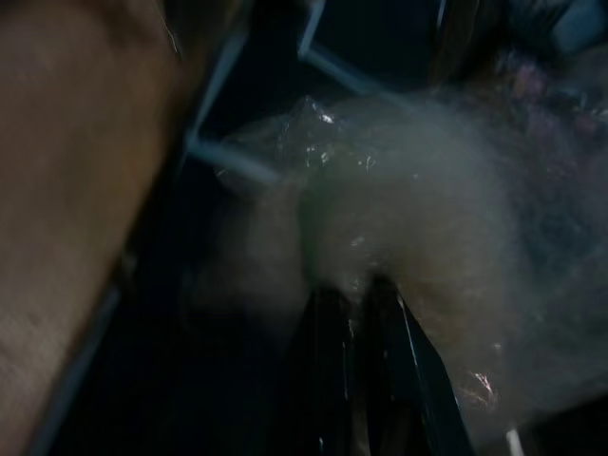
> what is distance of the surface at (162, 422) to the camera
72.3 cm
